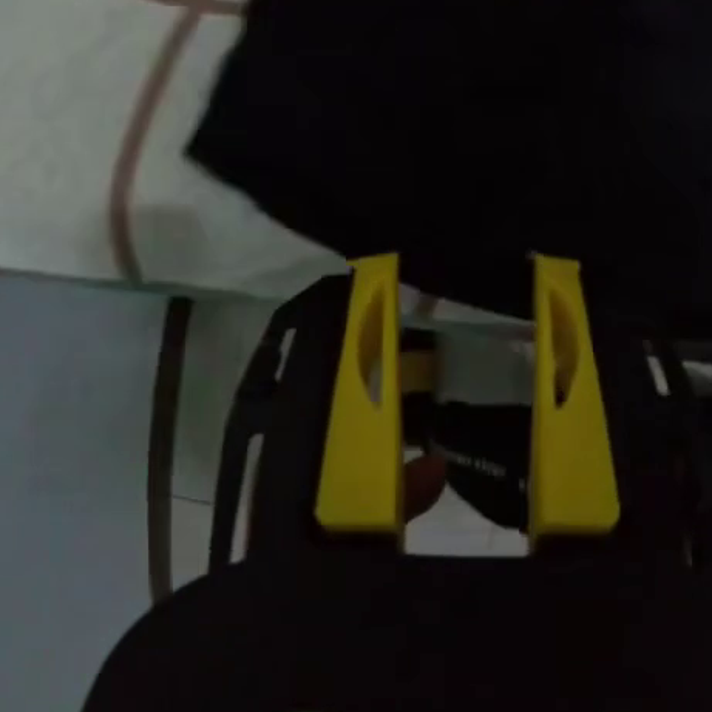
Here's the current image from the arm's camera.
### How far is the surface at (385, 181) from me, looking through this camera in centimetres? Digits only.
29.3

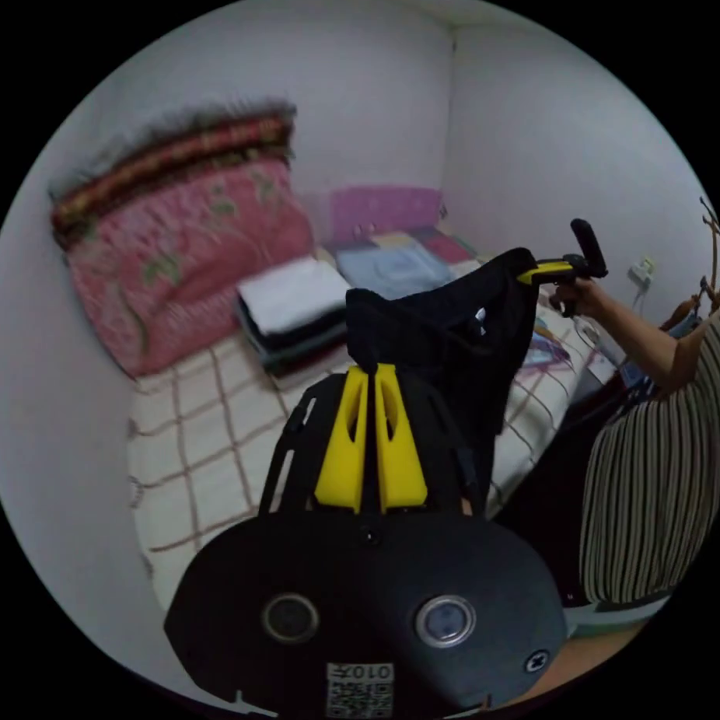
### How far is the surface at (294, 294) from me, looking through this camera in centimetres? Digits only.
73.7

